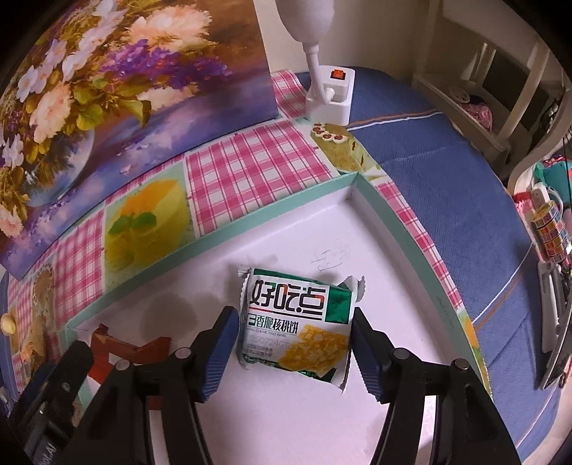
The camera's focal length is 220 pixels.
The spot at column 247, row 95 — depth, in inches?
7.2
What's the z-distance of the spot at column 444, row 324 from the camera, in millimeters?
113
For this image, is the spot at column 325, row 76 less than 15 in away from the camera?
yes
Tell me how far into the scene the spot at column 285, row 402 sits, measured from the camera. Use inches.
4.6
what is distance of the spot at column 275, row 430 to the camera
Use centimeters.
11.0
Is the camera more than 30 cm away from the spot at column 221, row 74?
no
